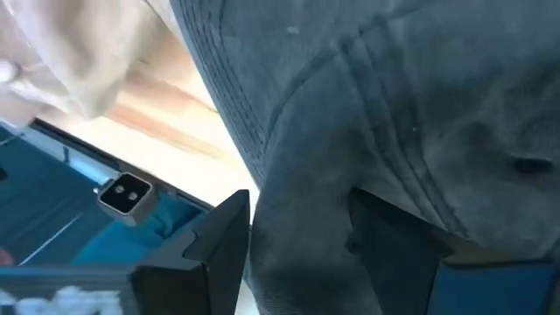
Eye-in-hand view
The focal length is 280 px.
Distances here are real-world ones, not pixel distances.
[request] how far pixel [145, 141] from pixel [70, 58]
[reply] Going straight from pixel [145, 141] to pixel [70, 58] covers 150 mm.
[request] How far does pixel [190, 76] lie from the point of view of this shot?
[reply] The scene depth at pixel [190, 76] is 207 mm.
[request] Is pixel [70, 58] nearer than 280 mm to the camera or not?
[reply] yes
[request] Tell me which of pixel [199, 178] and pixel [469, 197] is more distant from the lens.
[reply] Of pixel [199, 178] and pixel [469, 197], the camera is farther from pixel [199, 178].
